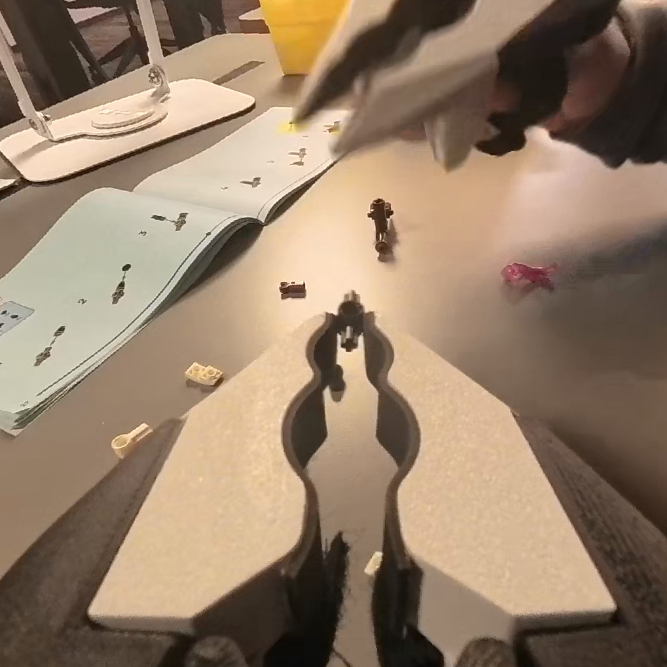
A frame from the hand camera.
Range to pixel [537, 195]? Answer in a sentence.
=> I'd estimate 0.340 m.
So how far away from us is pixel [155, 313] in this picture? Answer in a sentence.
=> That's 0.298 m.
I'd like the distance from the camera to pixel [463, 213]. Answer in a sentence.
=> The camera is 0.336 m from pixel [463, 213].
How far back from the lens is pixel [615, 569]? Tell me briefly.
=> 0.066 m.
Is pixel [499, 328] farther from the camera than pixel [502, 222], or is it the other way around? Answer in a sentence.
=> The farther one is pixel [502, 222].
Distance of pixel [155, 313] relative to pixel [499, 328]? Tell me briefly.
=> Best guess: 0.184 m.
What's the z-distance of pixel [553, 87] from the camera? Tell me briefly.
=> Approximately 0.214 m.
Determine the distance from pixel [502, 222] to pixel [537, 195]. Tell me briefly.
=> About 0.042 m apart.
